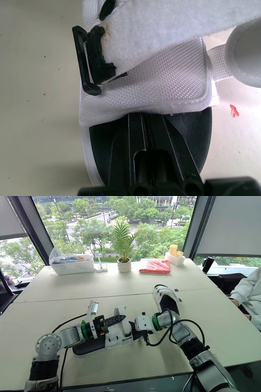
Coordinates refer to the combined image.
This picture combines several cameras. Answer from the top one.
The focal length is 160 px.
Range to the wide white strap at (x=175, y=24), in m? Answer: 0.052 metres
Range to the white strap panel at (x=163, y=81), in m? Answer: 0.082 metres
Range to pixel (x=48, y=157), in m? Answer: 0.097 metres
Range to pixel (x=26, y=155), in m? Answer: 0.095 metres
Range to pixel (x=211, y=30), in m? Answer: 0.052 metres
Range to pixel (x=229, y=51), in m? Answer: 0.099 metres
